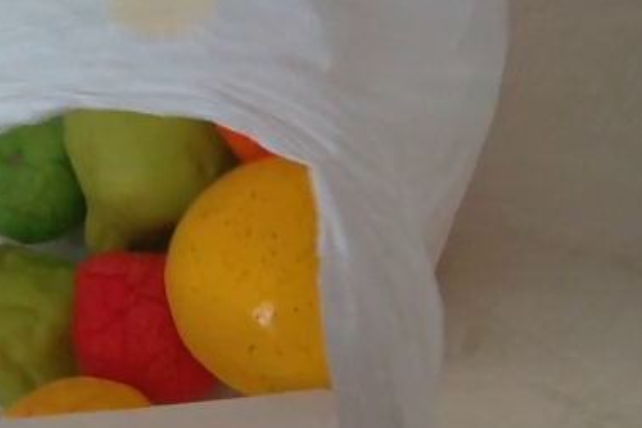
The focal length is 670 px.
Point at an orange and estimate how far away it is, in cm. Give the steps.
Pixel: (240, 274)
Opposite edges: (235, 170), (251, 393)
Size in pixels = √((251 − 235)² + (393 − 170)²) = 224 px
Actual size ≈ 6.7 cm
Distance from the camera = focal length × actual size / size in pixels = 670 × 6.7 / 224 = 20.0 cm
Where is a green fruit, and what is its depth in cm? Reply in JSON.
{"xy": [7, 181], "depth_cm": 26.8}
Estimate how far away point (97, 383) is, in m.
0.221
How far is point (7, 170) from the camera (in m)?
0.267
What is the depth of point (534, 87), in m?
0.217
